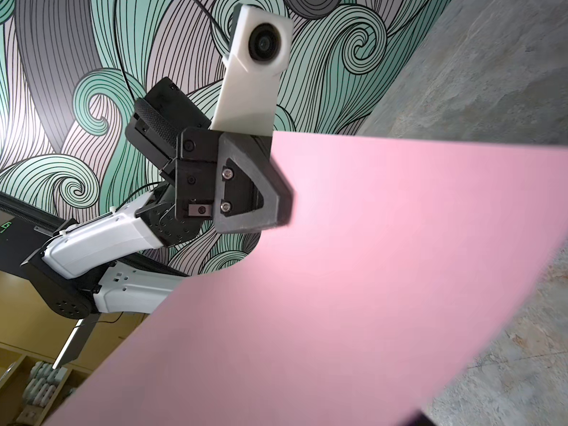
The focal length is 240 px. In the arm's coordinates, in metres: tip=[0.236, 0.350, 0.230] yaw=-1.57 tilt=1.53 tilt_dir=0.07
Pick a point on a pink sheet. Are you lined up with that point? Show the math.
Pink sheet: pixel (335, 329)
Going straight down, the gripper lands: below the image
Offset right in the image ~ 0.026 m
Offset up in the image ~ -0.001 m
Image right, in the arm's axes = (cos(yaw), sin(yaw)) = (cos(-1.57), sin(-1.57)) = (0.001, -1.000)
Image up, in the arm's axes = (-sin(yaw), cos(yaw)) = (1.000, 0.001)
Move = offset right * image right + offset up * image up = 0.026 * (0.001, -1.000) + (-0.001) * (1.000, 0.001) = (-0.001, -0.026) m
Goal = tip + move = (0.236, 0.350) + (-0.001, -0.026) = (0.235, 0.324) m
Length of the move = sqrt((-0.001)**2 + (-0.026)**2) = 0.026 m
Lined up (within 0.02 m)? 0.026 >= 0.02, so no
